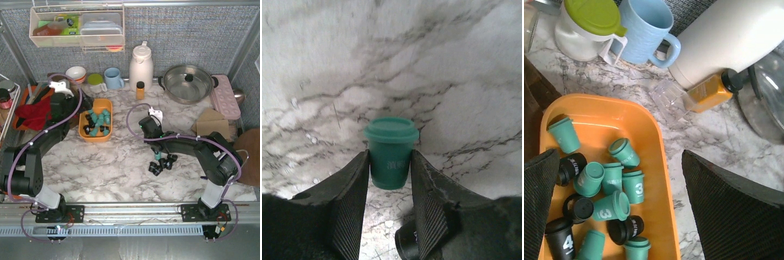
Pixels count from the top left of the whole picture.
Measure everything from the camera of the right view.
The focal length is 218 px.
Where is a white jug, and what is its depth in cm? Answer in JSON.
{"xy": [744, 33], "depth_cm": 34.4}
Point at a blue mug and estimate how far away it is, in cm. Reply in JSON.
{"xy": [644, 27], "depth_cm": 33.9}
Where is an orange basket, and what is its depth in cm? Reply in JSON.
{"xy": [660, 160], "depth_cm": 29.7}
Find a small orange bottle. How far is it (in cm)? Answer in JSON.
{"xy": [704, 94], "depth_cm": 41.2}
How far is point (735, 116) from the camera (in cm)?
53.9
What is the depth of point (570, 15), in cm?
28.7
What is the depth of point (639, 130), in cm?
33.0
